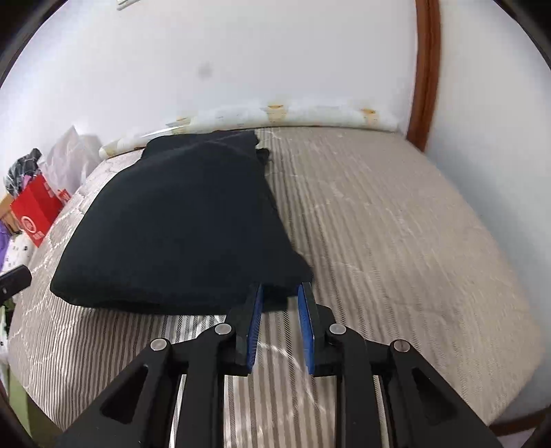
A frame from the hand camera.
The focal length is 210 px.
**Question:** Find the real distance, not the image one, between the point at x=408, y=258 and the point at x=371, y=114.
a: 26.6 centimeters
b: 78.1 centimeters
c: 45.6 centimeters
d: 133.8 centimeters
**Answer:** c

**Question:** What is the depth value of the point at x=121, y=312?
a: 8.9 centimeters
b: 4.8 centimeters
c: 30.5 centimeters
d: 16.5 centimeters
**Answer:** d

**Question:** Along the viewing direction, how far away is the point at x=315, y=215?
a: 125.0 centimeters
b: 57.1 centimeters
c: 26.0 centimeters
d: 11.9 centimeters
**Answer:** c

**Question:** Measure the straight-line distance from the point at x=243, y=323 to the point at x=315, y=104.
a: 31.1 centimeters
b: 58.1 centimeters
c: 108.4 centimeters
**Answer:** b

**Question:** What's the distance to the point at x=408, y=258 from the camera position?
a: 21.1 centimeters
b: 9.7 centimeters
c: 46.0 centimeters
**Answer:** a

